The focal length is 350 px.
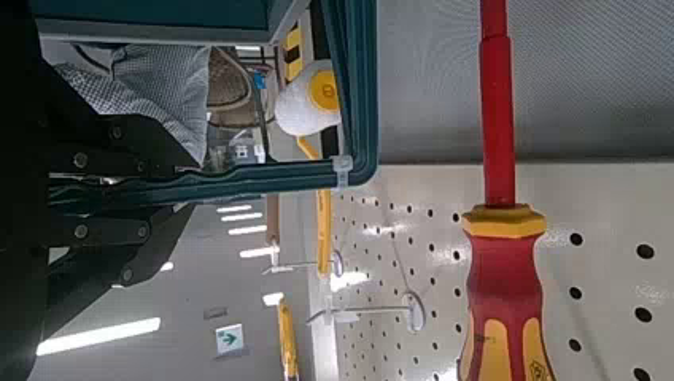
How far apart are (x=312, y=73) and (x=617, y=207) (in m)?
0.182

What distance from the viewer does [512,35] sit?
0.234 m

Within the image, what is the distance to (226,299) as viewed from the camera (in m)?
3.491

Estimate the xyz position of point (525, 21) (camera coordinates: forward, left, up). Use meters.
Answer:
(0.224, -0.122, 0.114)

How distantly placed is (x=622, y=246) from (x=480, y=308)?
0.323 feet

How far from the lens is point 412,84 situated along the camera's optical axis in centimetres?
34.0

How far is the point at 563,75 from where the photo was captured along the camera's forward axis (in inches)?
8.08

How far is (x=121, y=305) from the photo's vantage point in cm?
320.0

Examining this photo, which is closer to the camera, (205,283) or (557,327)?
(557,327)

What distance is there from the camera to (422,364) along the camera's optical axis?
0.318 meters

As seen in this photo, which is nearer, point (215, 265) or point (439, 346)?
point (439, 346)

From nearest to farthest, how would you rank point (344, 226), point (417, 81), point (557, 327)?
point (557, 327), point (417, 81), point (344, 226)

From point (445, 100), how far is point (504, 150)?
0.668 ft

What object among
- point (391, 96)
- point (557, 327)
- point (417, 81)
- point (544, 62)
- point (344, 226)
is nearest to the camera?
point (557, 327)

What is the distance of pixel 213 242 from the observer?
377.3 centimetres

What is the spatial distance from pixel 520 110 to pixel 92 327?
12.585 ft

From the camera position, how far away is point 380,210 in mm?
359

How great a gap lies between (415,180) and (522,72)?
4.52 inches

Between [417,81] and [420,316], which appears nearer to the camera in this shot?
[420,316]

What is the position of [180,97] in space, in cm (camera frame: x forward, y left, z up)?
(101.7, 47.0, 28.9)

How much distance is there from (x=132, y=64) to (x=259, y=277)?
3.029 m

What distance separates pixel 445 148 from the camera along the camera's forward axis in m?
0.306

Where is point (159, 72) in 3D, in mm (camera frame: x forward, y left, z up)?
(998, 522, 358)
